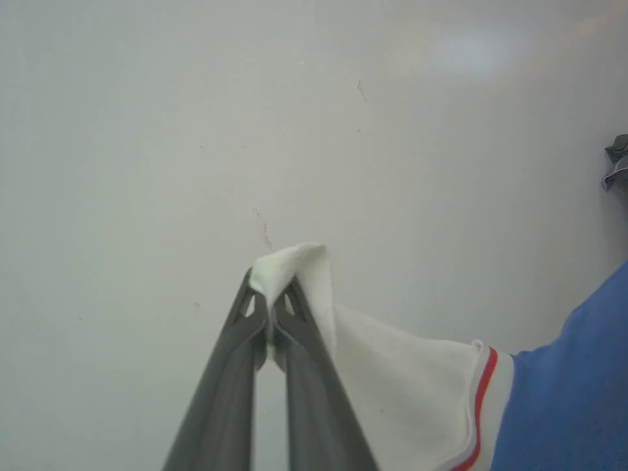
(1) Estimate the distance from the camera to the point at (146, 44). Answer in a sentence.
Solution: The depth is 605 mm.
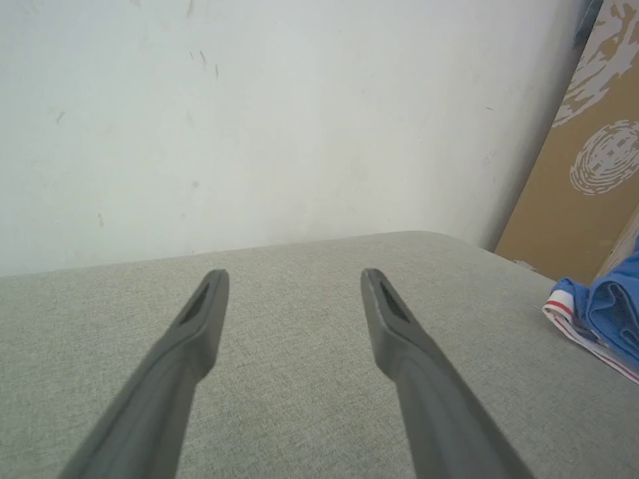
(2) Estimate the distance from the camera to the point at (553, 179). Answer in a sentence.
Solution: The depth is 841 mm.
